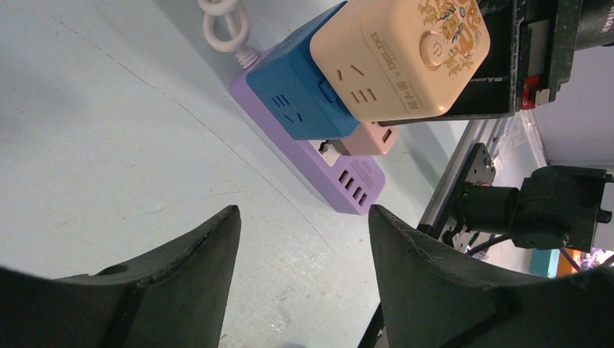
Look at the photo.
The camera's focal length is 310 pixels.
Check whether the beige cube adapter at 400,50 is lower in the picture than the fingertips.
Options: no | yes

no

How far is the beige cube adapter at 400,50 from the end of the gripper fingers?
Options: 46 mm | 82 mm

82 mm

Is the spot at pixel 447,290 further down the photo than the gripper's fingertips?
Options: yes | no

yes

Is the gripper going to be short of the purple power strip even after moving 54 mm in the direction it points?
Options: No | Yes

Yes

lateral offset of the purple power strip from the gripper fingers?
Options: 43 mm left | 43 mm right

43 mm right

